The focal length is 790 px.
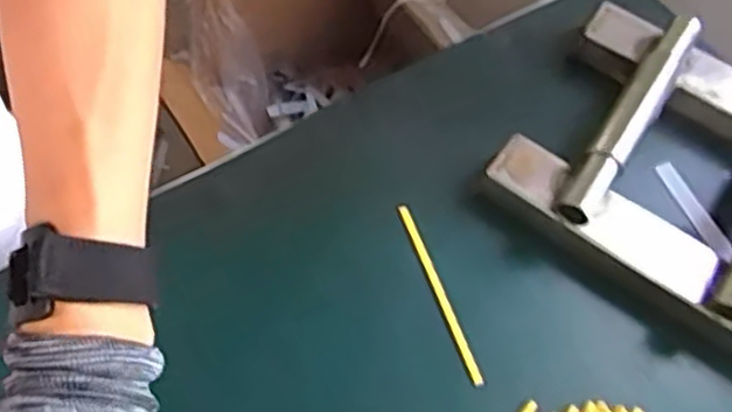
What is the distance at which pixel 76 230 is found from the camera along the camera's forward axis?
280 millimetres

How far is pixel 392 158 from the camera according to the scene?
52.8cm

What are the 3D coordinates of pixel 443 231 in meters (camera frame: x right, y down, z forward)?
(0.042, 0.014, 0.507)

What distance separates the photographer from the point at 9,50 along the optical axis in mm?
294

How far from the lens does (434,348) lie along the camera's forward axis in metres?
0.479

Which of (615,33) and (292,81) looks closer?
(615,33)

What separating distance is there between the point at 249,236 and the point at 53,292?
0.210 metres

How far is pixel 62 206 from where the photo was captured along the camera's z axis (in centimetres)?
28.2

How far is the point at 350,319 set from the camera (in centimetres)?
47.3

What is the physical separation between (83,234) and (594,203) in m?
0.322

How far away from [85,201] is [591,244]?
0.327 m

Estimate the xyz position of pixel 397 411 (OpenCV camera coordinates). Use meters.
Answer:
(0.013, 0.110, 0.459)

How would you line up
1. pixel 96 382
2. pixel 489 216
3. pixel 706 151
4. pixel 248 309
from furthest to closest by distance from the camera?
pixel 706 151, pixel 489 216, pixel 248 309, pixel 96 382

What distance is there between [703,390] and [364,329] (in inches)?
7.49

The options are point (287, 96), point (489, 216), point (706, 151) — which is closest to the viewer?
point (489, 216)

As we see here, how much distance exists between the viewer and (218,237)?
0.470m

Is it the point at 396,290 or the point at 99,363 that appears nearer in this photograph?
the point at 99,363

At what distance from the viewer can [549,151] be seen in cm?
52.6

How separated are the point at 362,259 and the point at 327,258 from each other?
0.83 inches

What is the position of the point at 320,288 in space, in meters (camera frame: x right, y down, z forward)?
(-0.029, 0.048, 0.475)

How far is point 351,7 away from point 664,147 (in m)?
0.650

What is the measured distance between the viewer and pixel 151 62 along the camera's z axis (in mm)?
307
